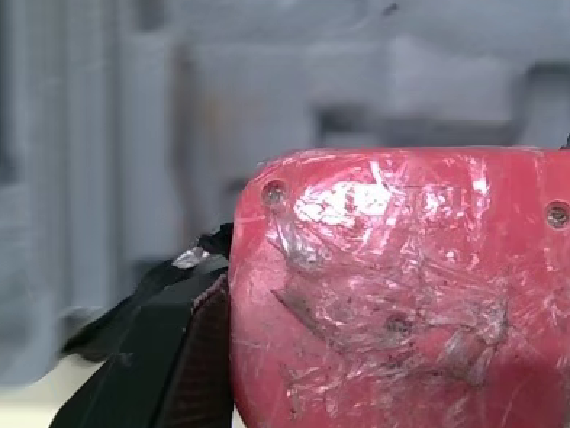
### Taking depth into account, what's the distance between the red tape measure at column 408, row 322 and point column 524, row 102?
[A] 0.124 m [B] 0.209 m [C] 0.073 m
C

### In terms of distance to the camera, which is greater: the red tape measure at column 408, row 322 or point column 524, row 102?
[A] the red tape measure at column 408, row 322 [B] point column 524, row 102
B

### Depth estimate for point column 327, row 176, please.
[A] 0.090 m [B] 0.010 m [C] 0.020 m [D] 0.043 m
A

### How far is point column 125, row 153 to point column 502, row 412?
[A] 0.097 m [B] 0.191 m
A

